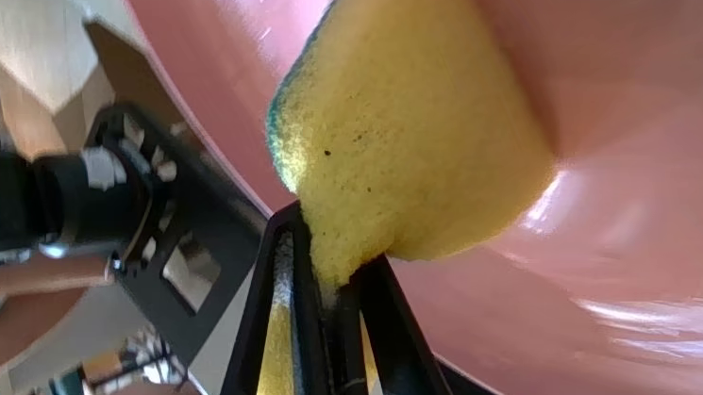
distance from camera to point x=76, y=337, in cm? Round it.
149 cm from the camera.
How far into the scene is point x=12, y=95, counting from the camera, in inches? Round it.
It's 102 in away.
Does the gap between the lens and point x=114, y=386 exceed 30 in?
Yep.
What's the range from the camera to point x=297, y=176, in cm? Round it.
Point x=297, y=176 sits about 12 cm away.
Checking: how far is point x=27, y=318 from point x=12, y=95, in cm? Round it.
About 175 cm, straight-line.
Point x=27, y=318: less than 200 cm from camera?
Yep.
